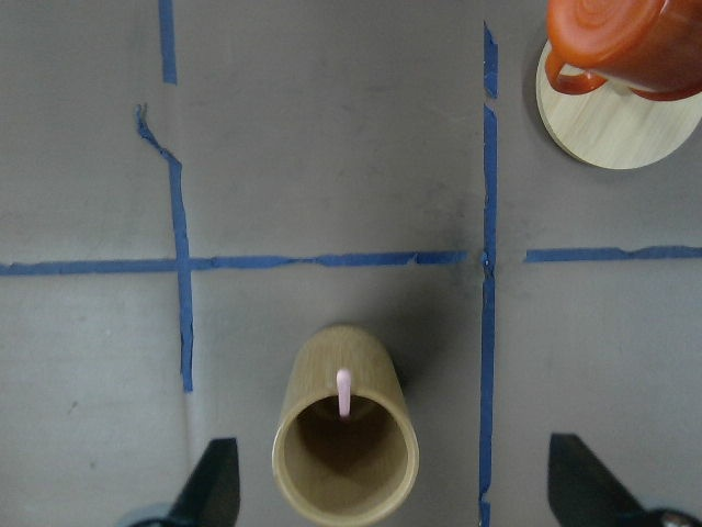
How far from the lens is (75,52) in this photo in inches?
14.45

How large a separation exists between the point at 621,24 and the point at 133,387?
1.320ft

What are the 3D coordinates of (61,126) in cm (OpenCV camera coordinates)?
(-21.9, -9.9, 37.4)

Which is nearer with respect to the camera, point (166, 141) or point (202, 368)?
point (166, 141)

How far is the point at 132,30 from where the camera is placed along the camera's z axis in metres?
0.365

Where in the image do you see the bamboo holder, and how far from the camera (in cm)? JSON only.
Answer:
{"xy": [340, 357], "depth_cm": 32.1}

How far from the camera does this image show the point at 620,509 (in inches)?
4.33

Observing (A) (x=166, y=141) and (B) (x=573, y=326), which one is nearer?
(A) (x=166, y=141)

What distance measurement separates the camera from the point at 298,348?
0.400m

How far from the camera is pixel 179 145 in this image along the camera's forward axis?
37.7 centimetres

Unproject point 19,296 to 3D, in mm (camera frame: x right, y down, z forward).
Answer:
(-262, 29, 391)

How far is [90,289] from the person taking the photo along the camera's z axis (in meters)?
0.391

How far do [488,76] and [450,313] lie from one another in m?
0.180

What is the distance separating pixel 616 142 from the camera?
37.0 cm

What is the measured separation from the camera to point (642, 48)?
23.0cm

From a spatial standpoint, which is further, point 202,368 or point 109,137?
point 202,368

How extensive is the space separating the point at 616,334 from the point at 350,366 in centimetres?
23.2

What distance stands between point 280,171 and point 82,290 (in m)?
0.179
